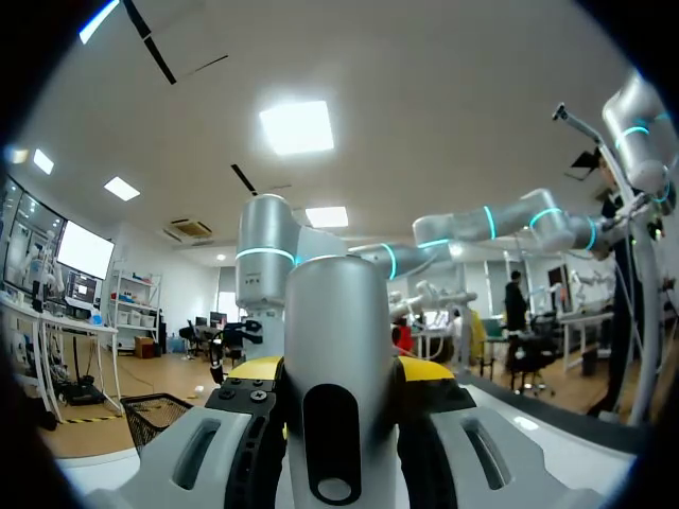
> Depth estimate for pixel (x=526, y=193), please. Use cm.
About 251.5 cm.
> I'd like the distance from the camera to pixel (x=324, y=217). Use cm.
It's roughly 349.6 cm from the lens.
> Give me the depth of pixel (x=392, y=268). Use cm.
I'd estimate 61.9 cm.
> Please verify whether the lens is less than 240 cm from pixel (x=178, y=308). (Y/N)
N
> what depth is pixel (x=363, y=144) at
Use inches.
Depth: 81.1 in.
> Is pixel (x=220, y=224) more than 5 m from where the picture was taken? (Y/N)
N
